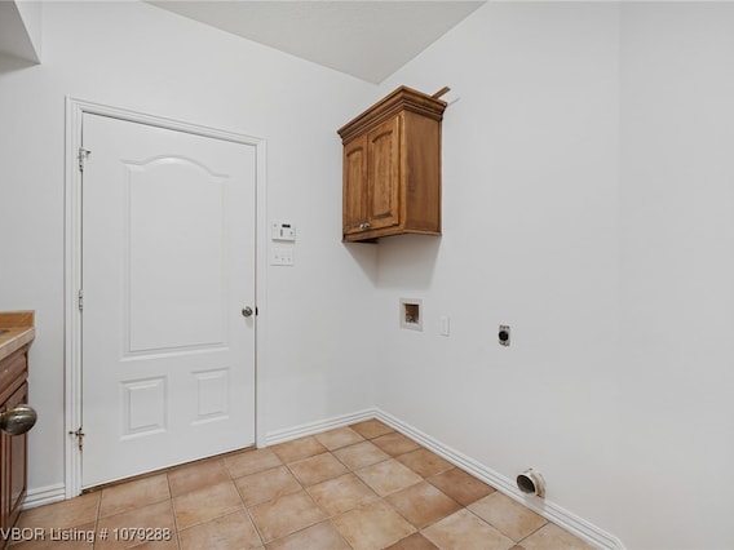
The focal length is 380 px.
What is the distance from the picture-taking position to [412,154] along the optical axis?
2.24 metres

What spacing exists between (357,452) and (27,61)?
276cm

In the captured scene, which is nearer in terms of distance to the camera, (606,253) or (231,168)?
(606,253)

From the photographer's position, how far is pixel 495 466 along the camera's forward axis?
2.00 meters

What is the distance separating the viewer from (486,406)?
2061 millimetres

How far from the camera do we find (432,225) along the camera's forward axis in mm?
2313

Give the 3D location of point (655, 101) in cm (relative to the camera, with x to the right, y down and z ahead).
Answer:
(106, -64, 132)

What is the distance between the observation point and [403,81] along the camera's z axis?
272cm

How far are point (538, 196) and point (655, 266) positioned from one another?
61 cm

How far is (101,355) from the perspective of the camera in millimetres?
2094

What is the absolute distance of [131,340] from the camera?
217 cm

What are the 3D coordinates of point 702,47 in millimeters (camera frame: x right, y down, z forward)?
(1113, -757, 1194)

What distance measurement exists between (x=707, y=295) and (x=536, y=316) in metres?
0.68

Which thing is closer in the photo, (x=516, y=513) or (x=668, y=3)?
(x=668, y=3)

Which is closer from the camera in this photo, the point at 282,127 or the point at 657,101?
the point at 657,101

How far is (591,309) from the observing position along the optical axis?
1561 mm

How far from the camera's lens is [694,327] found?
1217 mm

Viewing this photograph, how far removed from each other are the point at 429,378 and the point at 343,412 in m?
0.80

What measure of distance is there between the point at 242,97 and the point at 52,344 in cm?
177

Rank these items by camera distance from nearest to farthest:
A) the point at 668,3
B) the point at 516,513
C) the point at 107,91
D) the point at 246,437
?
1. the point at 668,3
2. the point at 516,513
3. the point at 107,91
4. the point at 246,437

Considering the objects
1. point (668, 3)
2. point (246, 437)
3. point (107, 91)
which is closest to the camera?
point (668, 3)

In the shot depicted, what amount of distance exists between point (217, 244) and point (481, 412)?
1.87 meters

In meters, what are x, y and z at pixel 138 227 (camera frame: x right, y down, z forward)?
(-1.28, -0.27, 2.18)
